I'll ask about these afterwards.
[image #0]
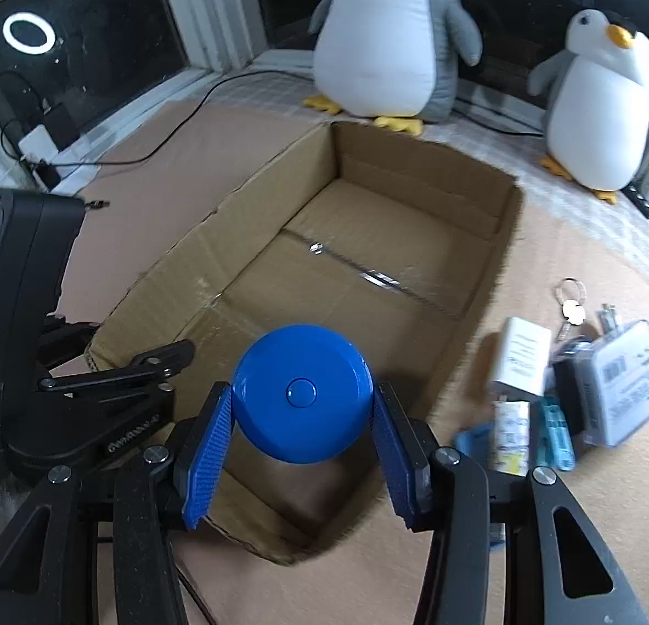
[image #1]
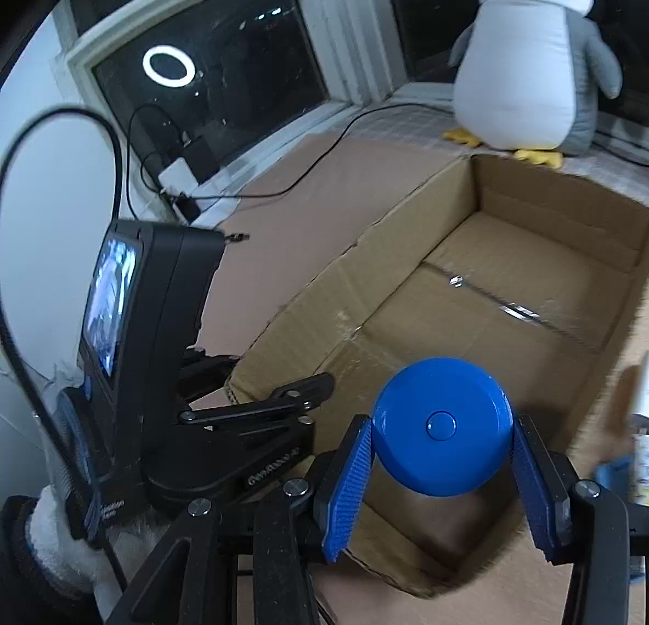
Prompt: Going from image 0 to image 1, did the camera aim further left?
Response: yes

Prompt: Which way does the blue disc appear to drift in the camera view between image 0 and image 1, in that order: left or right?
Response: right

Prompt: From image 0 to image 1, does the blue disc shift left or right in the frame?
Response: right

